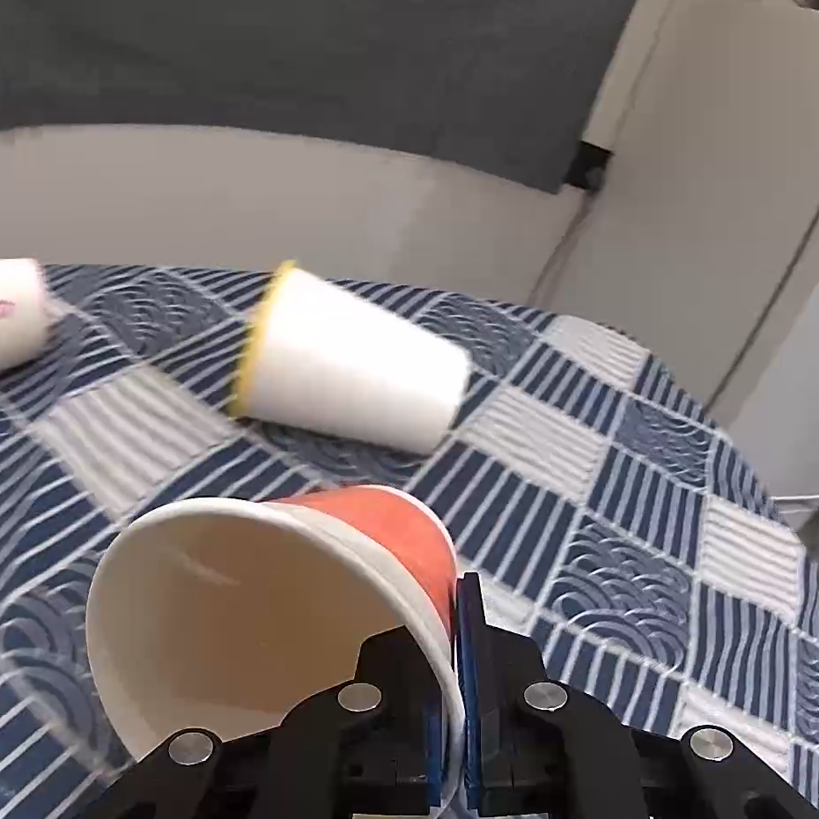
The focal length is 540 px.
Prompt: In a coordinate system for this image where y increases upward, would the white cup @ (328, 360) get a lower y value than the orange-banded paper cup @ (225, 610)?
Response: No

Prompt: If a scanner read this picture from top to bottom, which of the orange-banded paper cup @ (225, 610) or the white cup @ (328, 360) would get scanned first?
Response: The white cup

